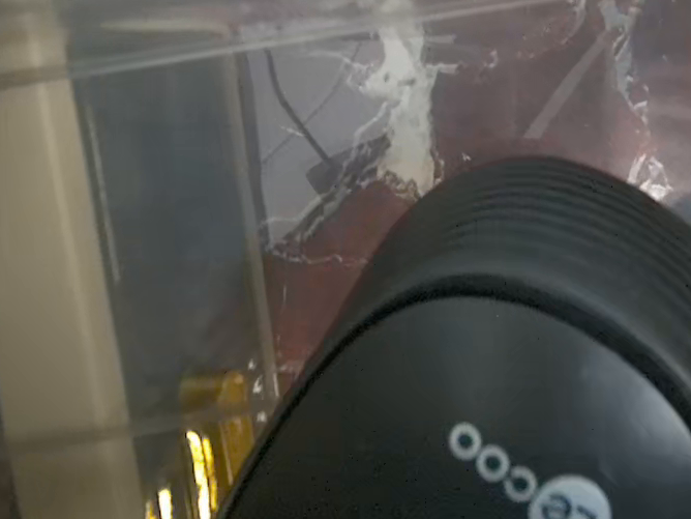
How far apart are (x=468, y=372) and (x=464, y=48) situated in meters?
0.118

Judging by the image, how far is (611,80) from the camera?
17.5 cm

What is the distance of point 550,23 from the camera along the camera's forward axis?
0.175m

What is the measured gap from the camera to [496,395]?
86 millimetres

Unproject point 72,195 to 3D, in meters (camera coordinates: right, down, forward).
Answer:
(-0.076, -0.019, 0.219)

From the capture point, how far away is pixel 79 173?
21.6 cm

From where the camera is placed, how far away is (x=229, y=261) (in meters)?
0.213

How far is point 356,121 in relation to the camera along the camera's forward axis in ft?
0.636

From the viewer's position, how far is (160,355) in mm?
225

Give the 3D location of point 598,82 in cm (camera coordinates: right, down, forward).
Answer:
(6.9, -4.5, 17.6)

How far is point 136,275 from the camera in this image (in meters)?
0.220

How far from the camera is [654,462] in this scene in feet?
0.269

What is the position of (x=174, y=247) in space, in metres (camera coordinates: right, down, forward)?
(-0.047, -0.005, 0.215)

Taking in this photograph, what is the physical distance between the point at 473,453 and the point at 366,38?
12.7 cm
